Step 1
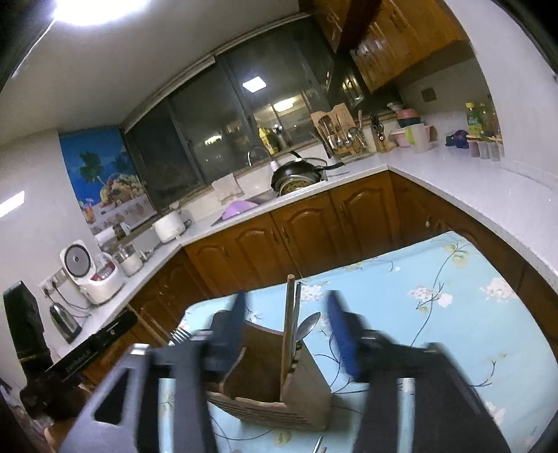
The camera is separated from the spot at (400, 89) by 125.4 centimeters.
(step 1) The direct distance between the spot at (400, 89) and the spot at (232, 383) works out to 202.0 centimeters.
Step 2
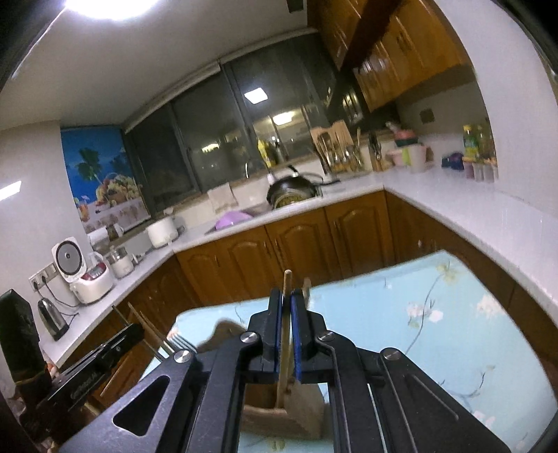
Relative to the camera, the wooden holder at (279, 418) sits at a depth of 16.2 centimeters.
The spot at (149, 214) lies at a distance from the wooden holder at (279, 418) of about 241.0 centimeters.
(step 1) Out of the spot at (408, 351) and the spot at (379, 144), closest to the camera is the spot at (408, 351).
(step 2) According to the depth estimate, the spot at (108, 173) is 150.6 centimeters from the camera.
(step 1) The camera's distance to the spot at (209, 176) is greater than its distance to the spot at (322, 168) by 70.5 centimeters.
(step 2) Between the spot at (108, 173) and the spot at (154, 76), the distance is 101.1 centimeters.
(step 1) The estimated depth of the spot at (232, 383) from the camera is 18.1 centimeters.
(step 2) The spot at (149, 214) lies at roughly 202.5 centimeters from the camera.
